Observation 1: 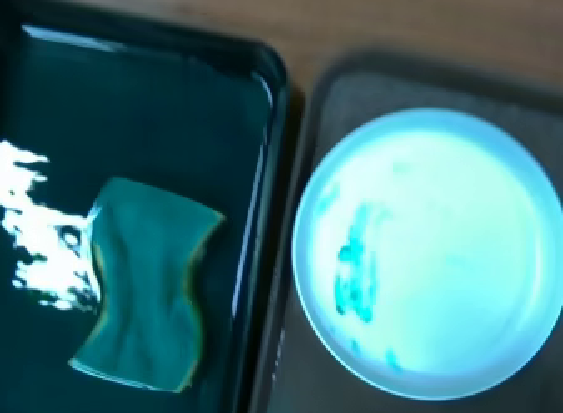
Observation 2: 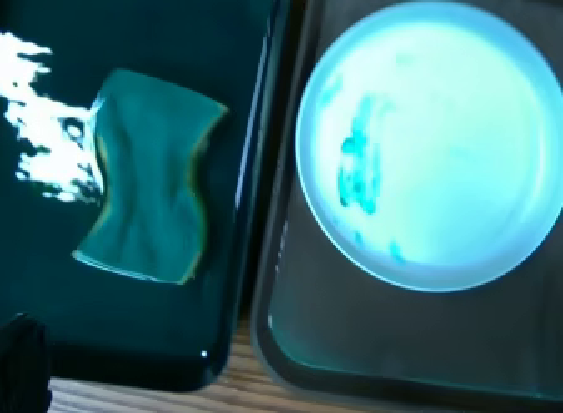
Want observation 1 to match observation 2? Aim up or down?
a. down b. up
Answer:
a
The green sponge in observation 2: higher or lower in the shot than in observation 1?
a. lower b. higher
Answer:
b
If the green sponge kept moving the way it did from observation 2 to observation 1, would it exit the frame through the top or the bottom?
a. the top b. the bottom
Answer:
b
